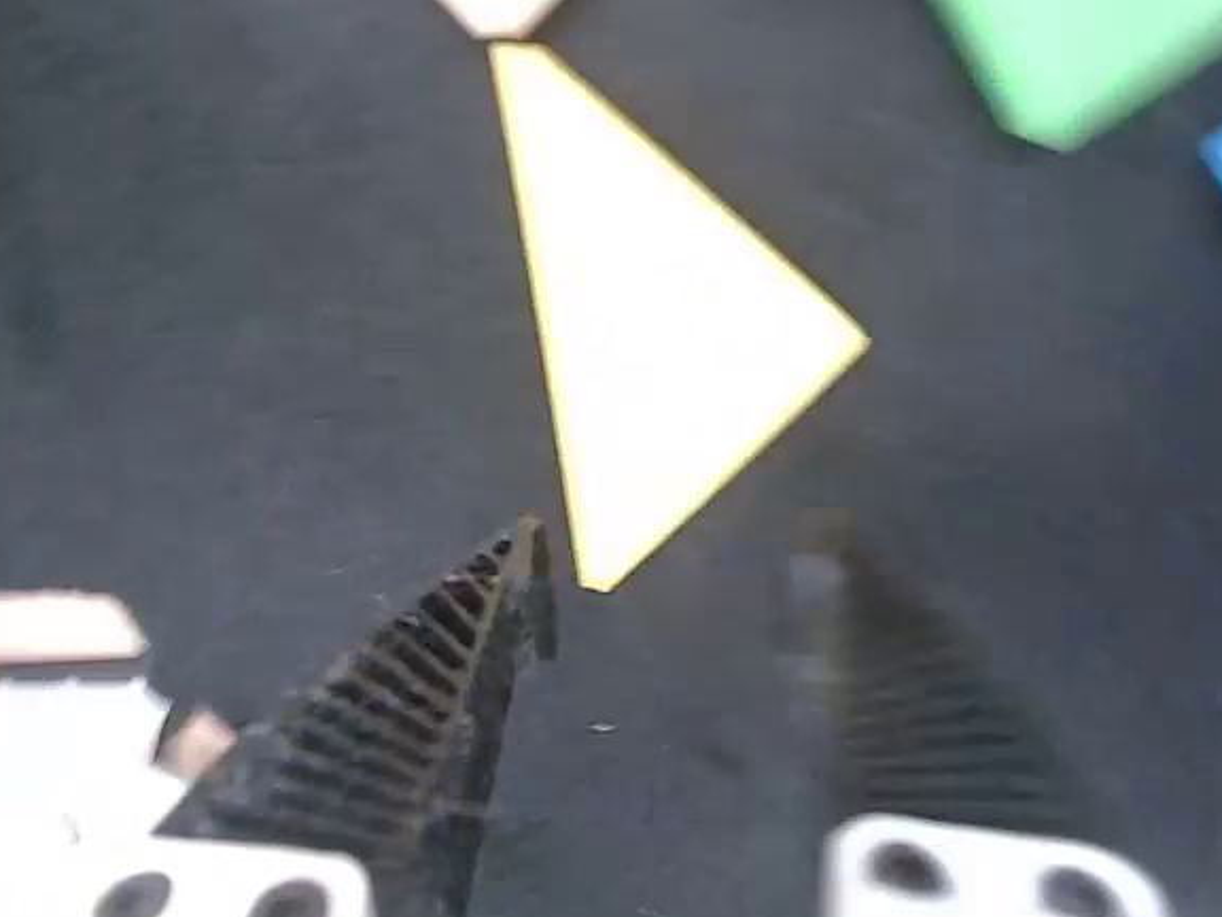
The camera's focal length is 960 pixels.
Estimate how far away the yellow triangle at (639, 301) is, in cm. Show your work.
Physical size ≈ 4.7 cm
Opposite edges: (537, 319), (803, 274)
Size in pixels = √((803 - 537)² + (319 - 274)²) = 270 px
Distance = focal length × physical size / size in pixels = 960 × 4.7 / 270 = 16.7 cm
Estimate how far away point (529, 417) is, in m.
0.178
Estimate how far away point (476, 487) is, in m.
0.185
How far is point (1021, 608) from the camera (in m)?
0.197
